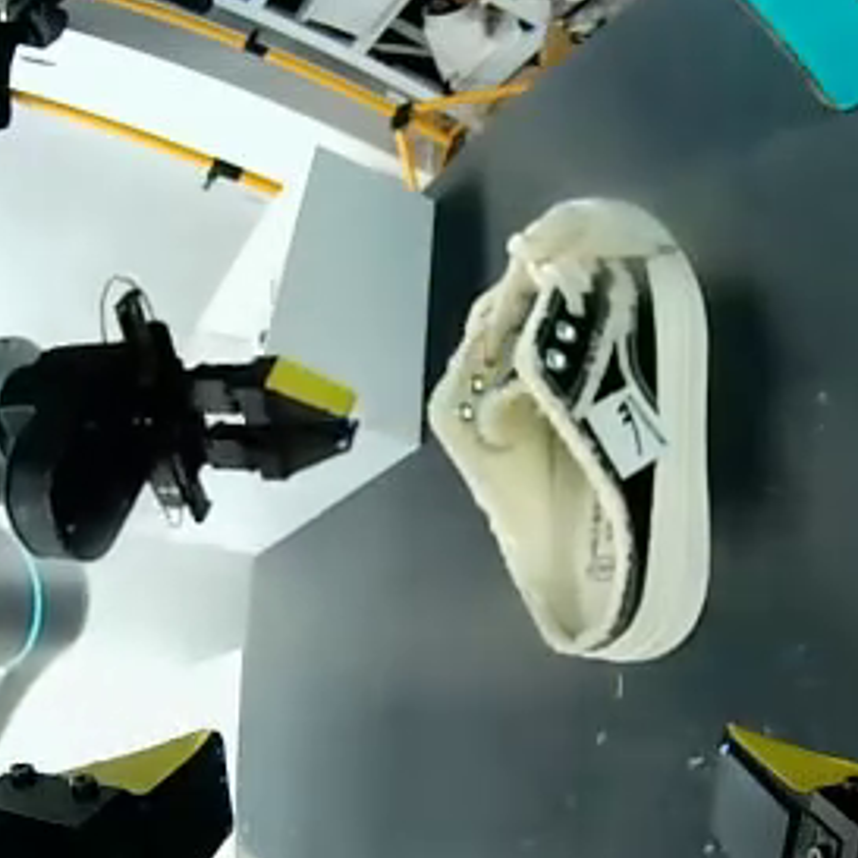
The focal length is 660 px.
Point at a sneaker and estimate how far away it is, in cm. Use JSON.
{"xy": [573, 394], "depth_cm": 27.4}
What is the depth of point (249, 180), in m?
1.374
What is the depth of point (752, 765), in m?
0.090
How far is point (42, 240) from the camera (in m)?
1.416
